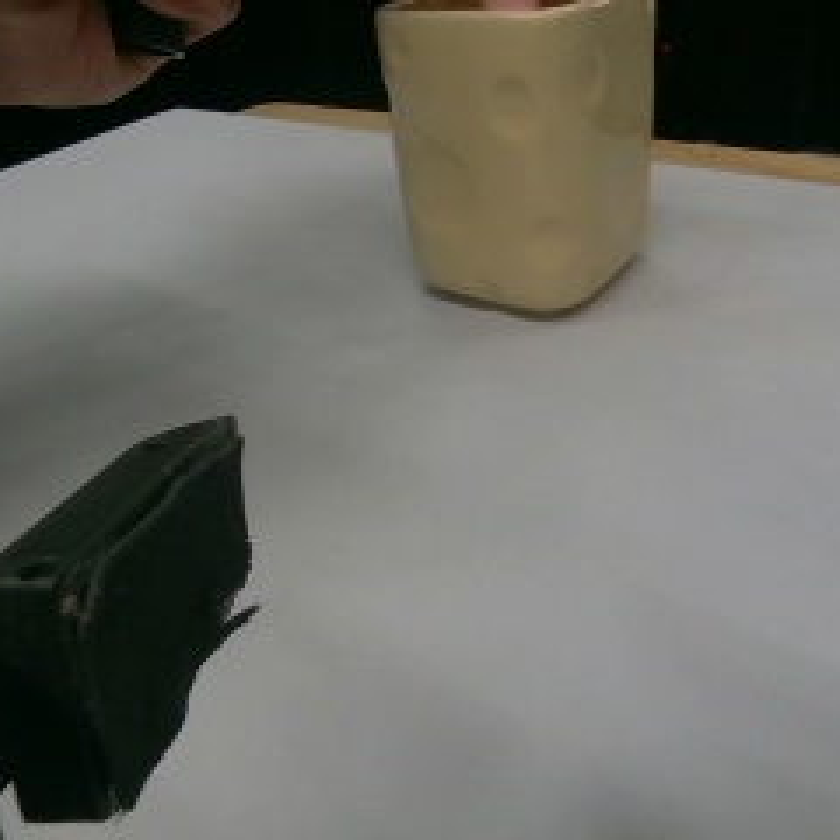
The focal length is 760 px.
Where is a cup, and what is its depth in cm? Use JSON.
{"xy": [523, 82], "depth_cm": 24.4}
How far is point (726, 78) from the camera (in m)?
1.679
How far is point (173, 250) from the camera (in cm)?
39.7
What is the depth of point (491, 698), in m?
0.171
